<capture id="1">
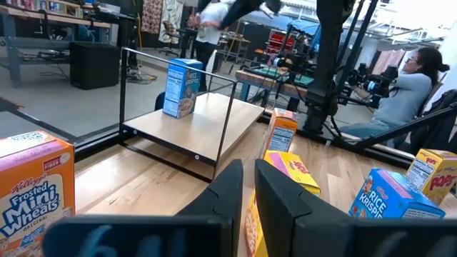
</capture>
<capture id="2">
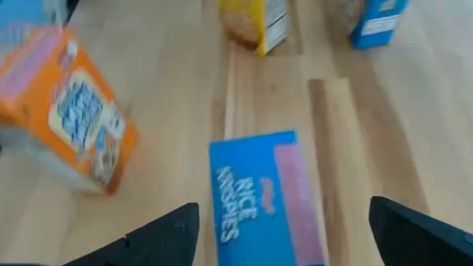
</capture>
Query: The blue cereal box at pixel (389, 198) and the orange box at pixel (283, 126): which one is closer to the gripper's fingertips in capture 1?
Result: blue cereal box
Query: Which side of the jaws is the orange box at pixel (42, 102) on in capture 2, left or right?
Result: left
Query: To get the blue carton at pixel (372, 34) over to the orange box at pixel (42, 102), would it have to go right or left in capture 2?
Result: left
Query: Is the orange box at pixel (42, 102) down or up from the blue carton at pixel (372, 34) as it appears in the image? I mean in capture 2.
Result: down
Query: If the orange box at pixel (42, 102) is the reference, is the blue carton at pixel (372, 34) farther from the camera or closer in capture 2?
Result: farther
